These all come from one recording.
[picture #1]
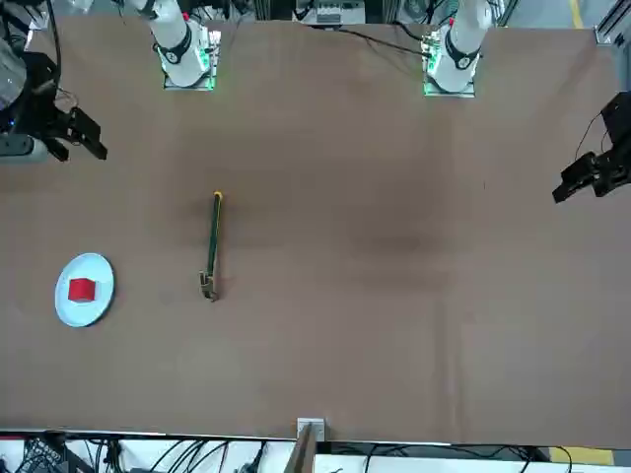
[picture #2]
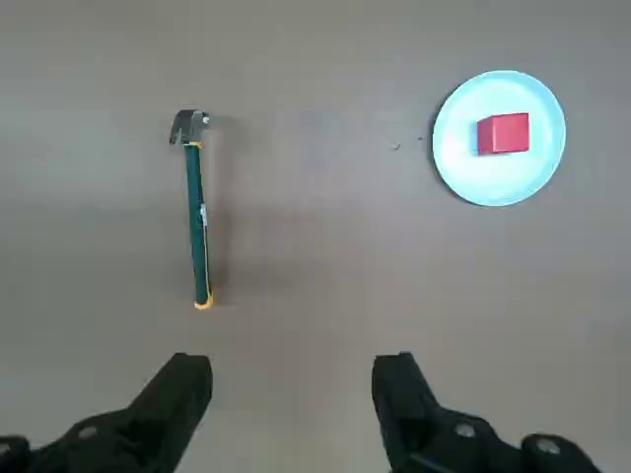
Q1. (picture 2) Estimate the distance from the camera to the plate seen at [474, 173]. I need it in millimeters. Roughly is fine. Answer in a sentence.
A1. The camera sees the plate seen at [474, 173] at a depth of 545 mm.

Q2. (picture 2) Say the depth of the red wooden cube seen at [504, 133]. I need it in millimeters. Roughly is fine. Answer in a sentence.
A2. The depth of the red wooden cube seen at [504, 133] is 492 mm.

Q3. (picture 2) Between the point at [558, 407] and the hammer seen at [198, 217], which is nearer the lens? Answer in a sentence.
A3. Of the hammer seen at [198, 217] and the point at [558, 407], the one in front from the camera's view is the hammer seen at [198, 217].

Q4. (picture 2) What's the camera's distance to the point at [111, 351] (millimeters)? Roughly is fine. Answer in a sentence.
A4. Relative to the camera, the point at [111, 351] sits at a depth of 602 mm.

